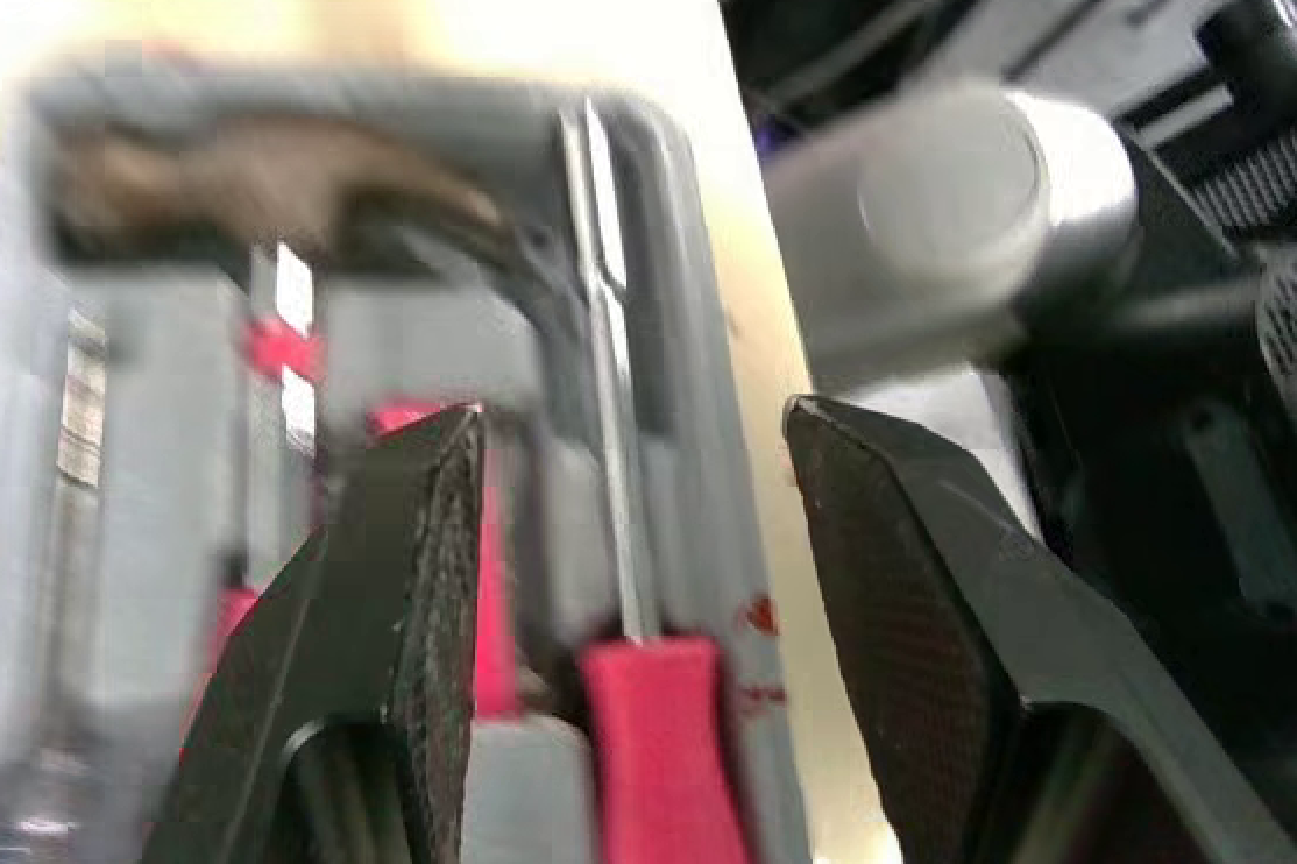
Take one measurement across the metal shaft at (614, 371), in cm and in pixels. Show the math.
Actual size: about 9.5 cm
Edge pixels: (582, 106), (648, 637)
Size in pixels = sqrt((648 - 582)^2 + (637 - 106)^2) = 535 px
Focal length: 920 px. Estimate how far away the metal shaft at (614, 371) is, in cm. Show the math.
Distance = focal length * actual size / size in pixels = 920 * 9.5 / 535 = 16.3 cm
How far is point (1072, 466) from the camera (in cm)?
27.7
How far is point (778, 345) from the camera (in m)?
0.185
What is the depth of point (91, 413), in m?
0.139
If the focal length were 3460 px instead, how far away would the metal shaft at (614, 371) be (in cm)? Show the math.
Distance = focal length * actual size / size in pixels = 3460 * 9.5 / 535 = 61.4 cm
